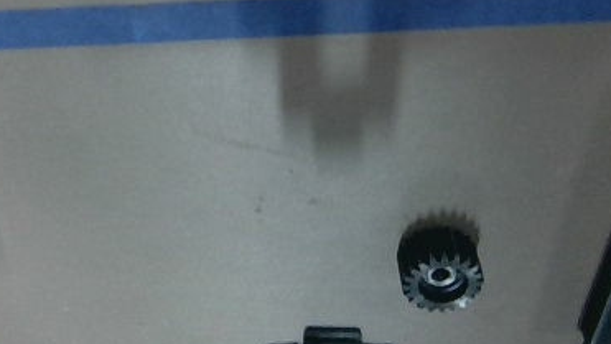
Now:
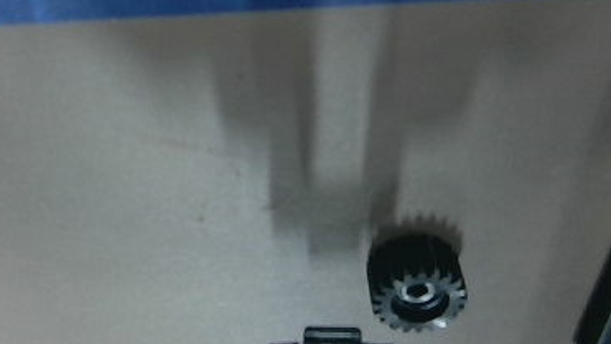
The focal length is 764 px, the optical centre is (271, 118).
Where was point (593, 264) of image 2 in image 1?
[593, 256]
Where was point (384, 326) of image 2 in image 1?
[412, 305]
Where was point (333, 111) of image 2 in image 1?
[371, 118]
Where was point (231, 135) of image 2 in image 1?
[286, 138]
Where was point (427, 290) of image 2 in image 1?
[449, 274]
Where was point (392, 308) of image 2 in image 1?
[419, 289]
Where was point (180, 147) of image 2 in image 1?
[244, 147]
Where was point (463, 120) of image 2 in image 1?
[479, 128]
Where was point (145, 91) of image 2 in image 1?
[218, 100]
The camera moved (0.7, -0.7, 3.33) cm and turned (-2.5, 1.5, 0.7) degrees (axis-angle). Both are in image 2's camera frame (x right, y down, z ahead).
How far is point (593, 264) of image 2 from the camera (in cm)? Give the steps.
In image 1: (593, 256)
Lens distortion: small
Without the rotation = (593, 256) rotated by (2.5, -1.5, -0.7) degrees = (569, 217)
Parallax in y = 217 - 264 = -47 px
Pixels from centre = 217 - 118 = 99 px
Depth = (focal length · move down - pixels from centre · move ahead) / parallax = (764 · (-0.7) - 99 · 3.33) / (-47) = (-534.8 - 329.67) / (-47) = -864.47 / (-47) = 18.4 cm
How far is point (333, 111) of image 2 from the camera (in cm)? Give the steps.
In image 1: (371, 118)
Lens distortion: small
Without the rotation = (371, 118) rotated by (2.5, -1.5, -0.7) degrees = (351, 84)
Parallax in y = 84 - 111 = -27 px
Pixels from centre = 84 - 118 = -34 px
Depth = (focal length · move down - pixels from centre · move ahead) / parallax = (764 · (-0.7) - (-34) · 3.33) / (-27) = (-534.8 - (-113.22)) / (-27) = -421.58 / (-27) = 15.6 cm
